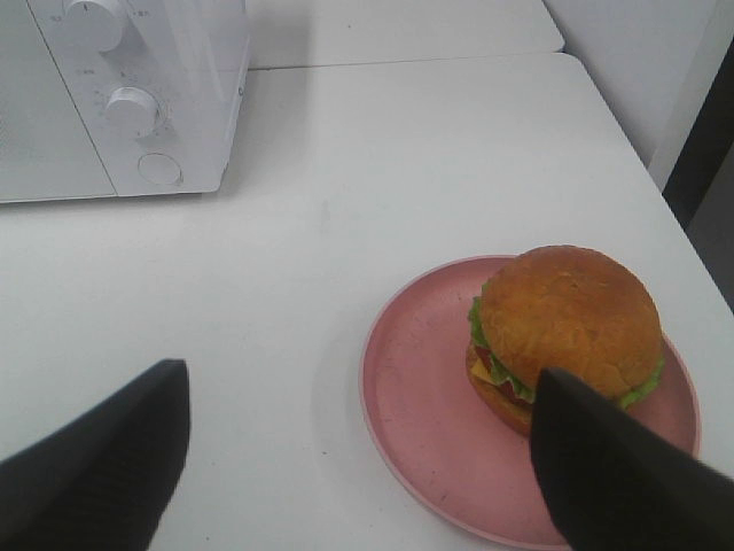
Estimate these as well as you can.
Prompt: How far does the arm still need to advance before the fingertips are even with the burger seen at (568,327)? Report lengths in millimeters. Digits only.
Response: 153

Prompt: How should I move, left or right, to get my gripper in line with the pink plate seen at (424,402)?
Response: right

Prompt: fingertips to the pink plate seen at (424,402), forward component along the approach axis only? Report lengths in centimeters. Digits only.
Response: 19.7

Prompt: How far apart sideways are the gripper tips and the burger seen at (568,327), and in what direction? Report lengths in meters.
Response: 0.104 to the right

